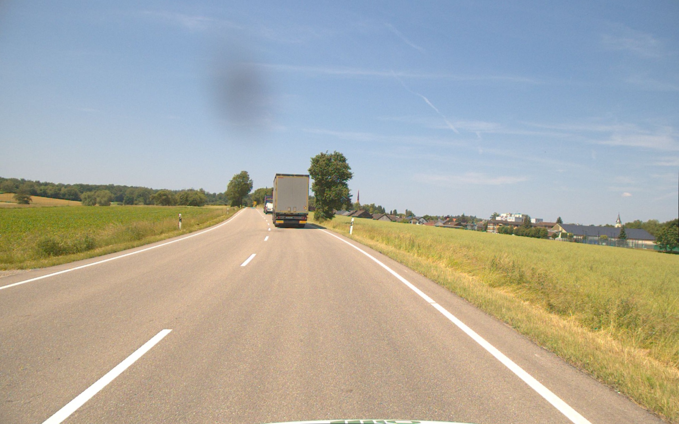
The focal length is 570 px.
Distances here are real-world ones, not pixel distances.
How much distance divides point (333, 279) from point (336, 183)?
65.7 metres

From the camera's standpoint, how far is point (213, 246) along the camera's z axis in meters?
22.9

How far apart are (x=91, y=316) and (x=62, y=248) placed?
11.8m

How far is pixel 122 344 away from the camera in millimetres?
6423

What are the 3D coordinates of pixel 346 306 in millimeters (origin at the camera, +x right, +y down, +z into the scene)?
(28, 1498, 9184)

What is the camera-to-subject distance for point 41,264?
590 inches

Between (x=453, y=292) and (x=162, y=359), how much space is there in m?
6.26

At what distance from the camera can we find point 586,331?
7961 mm

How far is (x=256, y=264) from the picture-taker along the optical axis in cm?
1588

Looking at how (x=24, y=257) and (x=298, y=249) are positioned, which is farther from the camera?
(x=298, y=249)

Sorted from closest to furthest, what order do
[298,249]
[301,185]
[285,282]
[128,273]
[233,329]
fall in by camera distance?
[233,329]
[285,282]
[128,273]
[298,249]
[301,185]

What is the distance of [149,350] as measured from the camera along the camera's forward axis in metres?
6.52

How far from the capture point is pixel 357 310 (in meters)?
8.78

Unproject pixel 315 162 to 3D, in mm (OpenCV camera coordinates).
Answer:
(-4071, -6110, 78824)

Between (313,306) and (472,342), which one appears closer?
(472,342)

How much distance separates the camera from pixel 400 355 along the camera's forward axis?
610 cm

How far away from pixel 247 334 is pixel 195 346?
0.90m

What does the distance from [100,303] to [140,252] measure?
10.5 meters

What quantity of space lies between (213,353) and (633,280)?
16.2 m

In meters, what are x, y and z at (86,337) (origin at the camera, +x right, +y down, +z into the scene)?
(-3.09, 1.47, 6.81)

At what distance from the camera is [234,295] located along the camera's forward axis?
33.2 feet

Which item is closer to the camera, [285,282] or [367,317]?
[367,317]

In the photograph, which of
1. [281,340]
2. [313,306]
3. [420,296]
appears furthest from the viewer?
[420,296]
